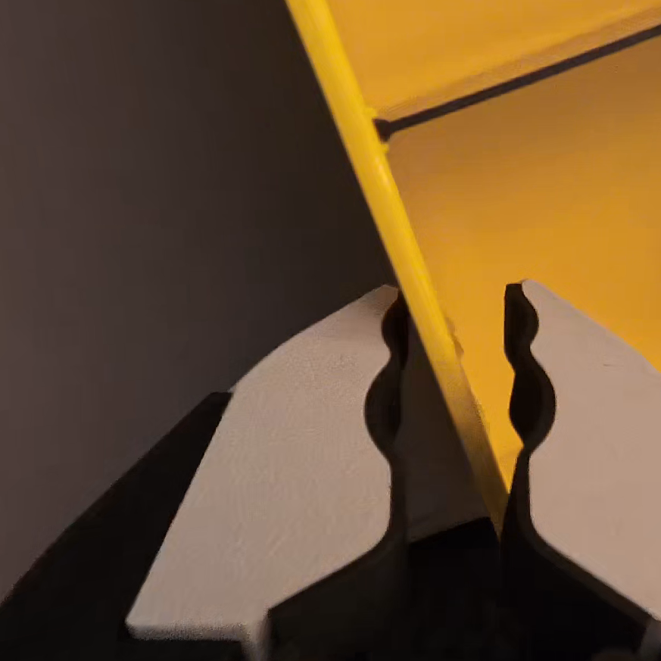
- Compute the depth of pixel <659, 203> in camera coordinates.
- 20.0 centimetres.
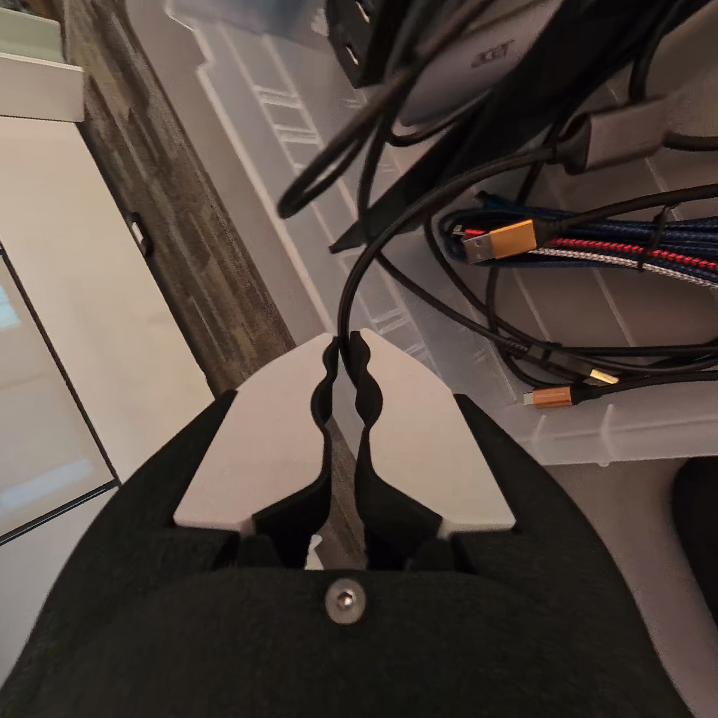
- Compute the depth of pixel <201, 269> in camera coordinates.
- 202.1 centimetres.
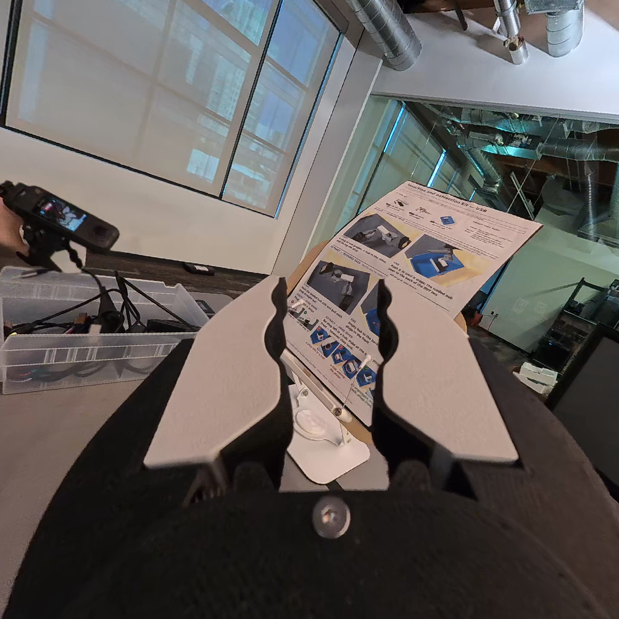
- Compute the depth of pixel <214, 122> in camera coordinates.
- 291.0 centimetres.
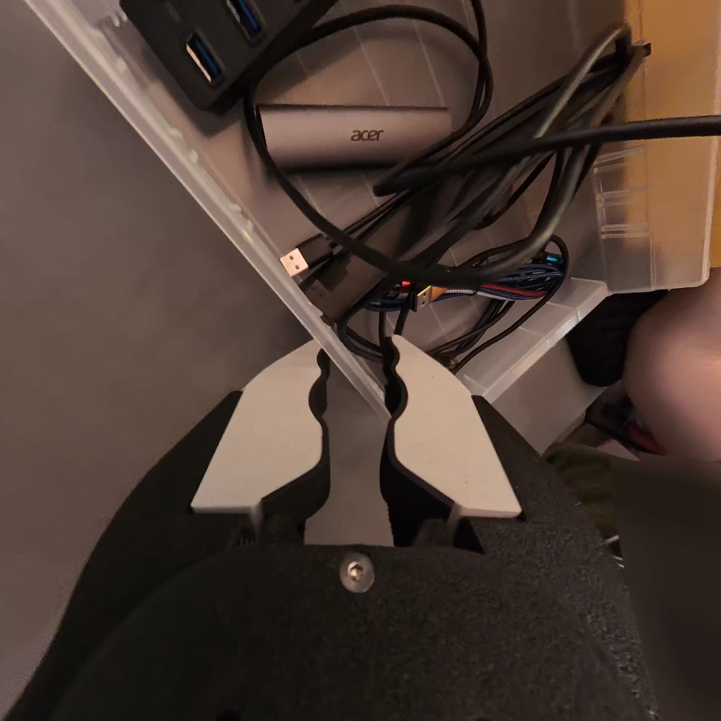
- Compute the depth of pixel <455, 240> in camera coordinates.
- 11.7 centimetres.
